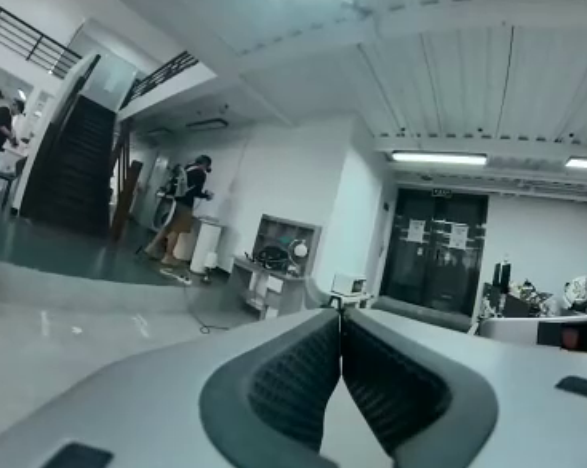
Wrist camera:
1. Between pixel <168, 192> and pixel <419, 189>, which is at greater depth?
Pixel <419, 189>
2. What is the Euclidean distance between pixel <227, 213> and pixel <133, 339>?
2.61 m
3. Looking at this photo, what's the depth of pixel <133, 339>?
2.00 m
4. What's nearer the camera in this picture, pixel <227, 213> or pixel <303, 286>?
Pixel <303, 286>
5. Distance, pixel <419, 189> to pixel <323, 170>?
3.03 m
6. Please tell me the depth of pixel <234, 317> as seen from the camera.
3.22 m
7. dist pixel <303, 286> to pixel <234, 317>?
1.04 m
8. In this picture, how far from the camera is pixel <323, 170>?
3.23 m
